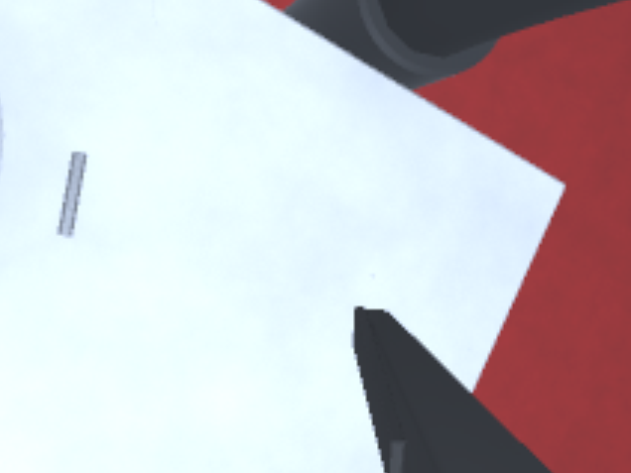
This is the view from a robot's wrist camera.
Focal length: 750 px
How far into the scene is point column 409, row 99, counting from the camera? No need to be exact. Don't use digits.
Answer:
forty-two centimetres
point column 147, row 376 vs point column 471, row 147, which is further away
Answer:
point column 471, row 147
How much further from the lens than point column 212, row 153 is point column 558, row 403? No need to be exact. Don't use digits.
Answer:
one hundred eleven centimetres
What's the camera depth reading for point column 409, row 230? No need to be exact. Don't use digits.
Answer:
forty-three centimetres
What's the range from the camera to point column 459, row 99? No need to be exact. Don't use digits.
Answer:
one hundred forty-one centimetres
